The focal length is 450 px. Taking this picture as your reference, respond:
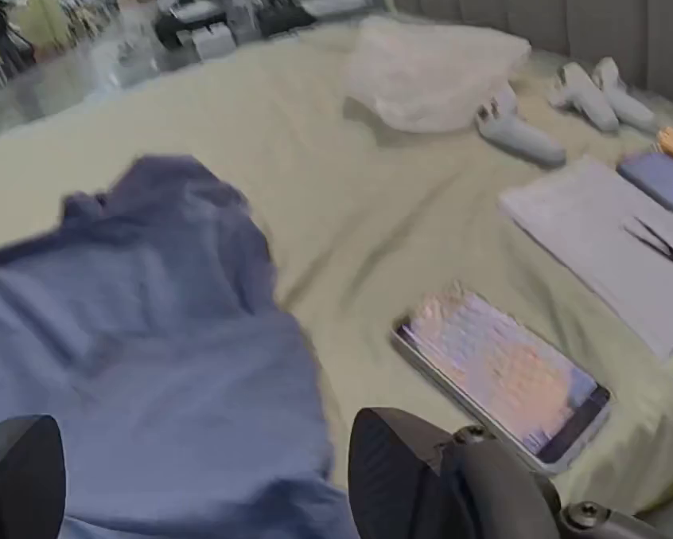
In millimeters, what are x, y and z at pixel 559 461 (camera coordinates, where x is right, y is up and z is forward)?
(135, -110, 235)

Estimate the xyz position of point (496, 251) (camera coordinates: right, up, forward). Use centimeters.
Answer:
(13.7, 1.2, 37.6)

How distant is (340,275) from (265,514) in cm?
21.3

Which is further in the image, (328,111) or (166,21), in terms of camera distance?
(166,21)

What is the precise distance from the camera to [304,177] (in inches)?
19.95

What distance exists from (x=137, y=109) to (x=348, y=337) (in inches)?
29.45

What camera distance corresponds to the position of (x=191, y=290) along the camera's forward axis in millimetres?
374

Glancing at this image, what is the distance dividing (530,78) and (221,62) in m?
0.72

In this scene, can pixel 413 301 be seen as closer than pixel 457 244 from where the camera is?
Yes

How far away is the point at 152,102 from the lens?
2.744 ft

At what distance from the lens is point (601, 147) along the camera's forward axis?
18.74 inches

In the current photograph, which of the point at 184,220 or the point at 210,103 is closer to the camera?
the point at 184,220

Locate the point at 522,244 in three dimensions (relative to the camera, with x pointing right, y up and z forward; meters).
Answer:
(0.162, 0.017, 0.379)

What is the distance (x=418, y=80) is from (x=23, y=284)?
1.786 ft

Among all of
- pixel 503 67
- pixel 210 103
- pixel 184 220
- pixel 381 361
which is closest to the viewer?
pixel 381 361

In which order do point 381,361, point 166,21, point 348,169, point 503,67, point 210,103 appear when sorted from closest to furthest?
1. point 381,361
2. point 348,169
3. point 503,67
4. point 210,103
5. point 166,21

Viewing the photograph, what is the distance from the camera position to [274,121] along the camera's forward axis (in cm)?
64.6

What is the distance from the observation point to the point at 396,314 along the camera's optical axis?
341 millimetres

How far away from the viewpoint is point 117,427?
0.867 ft

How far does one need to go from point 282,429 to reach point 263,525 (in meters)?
0.07

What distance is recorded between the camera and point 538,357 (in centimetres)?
29.2

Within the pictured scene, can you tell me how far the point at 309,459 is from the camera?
0.805 feet

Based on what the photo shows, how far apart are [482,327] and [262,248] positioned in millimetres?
201
